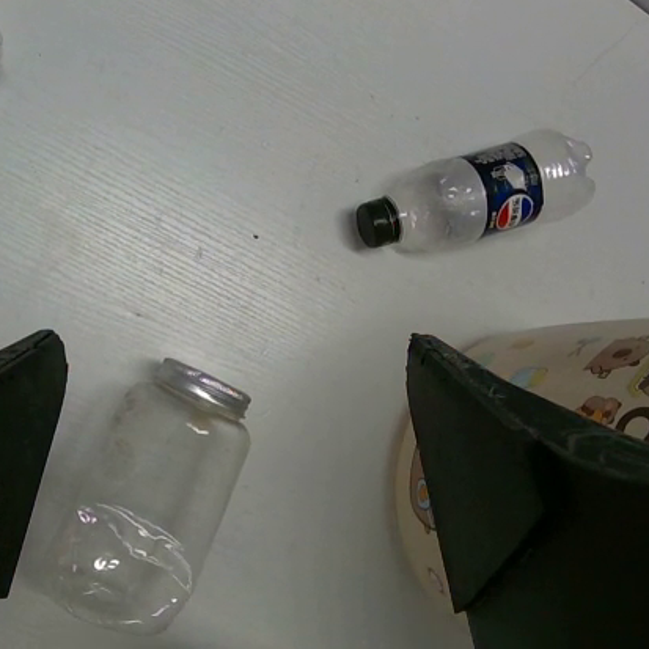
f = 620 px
[request] Seen from the camera, would moving rightward make the gripper's sideways miss of the bottle at 461,200 worse?
[reply] no
[request] If this photo were rotated 180 degrees, which side would the bottle at 461,200 be on, right or left?
[reply] left
